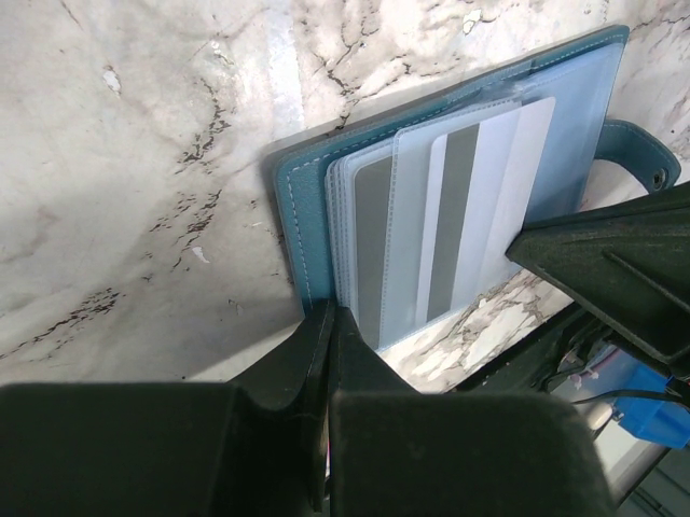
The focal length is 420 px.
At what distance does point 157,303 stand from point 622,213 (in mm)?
173

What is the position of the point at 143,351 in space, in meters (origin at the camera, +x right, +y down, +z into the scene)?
(-0.058, 0.025, 0.118)

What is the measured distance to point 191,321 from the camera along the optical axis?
4.82 inches

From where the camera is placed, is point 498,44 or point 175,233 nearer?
point 175,233

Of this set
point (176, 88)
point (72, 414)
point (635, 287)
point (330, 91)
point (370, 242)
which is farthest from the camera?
point (635, 287)

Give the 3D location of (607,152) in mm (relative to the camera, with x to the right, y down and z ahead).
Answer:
(125, -54, 201)

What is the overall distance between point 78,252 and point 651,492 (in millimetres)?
2782

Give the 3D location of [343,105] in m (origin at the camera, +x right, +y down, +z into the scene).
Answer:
(-0.001, -0.043, 0.113)

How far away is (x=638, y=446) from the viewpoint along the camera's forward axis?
224.0 cm

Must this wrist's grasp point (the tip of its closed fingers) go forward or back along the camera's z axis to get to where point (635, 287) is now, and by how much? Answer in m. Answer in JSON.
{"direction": "forward", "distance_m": 0.019}

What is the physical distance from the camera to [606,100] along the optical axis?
17.1cm

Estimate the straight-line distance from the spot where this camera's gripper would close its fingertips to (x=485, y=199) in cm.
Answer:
7.0

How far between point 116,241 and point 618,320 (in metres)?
0.185

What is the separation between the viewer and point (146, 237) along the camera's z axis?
10.1 centimetres

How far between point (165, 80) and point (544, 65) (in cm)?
12.6

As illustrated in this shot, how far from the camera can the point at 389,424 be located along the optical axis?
0.106ft

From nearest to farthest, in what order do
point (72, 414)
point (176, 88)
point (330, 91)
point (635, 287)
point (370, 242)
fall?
1. point (72, 414)
2. point (176, 88)
3. point (330, 91)
4. point (370, 242)
5. point (635, 287)

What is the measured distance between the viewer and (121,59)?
80 mm

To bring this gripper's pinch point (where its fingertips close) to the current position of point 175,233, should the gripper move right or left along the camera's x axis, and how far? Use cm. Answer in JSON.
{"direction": "left", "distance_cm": 3.7}

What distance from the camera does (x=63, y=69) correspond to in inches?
2.97

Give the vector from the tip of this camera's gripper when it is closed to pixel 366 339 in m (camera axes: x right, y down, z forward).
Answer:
(0.013, 0.010, 0.012)

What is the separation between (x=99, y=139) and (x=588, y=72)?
0.534ft

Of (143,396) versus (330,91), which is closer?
(143,396)

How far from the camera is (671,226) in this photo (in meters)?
0.154

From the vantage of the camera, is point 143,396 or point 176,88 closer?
point 143,396

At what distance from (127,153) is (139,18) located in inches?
1.03

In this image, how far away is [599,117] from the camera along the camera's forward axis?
0.174 m
